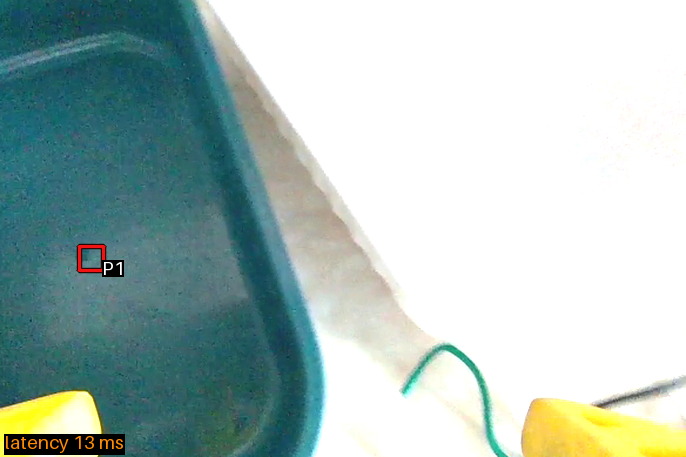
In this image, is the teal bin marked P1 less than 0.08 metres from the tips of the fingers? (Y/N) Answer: N
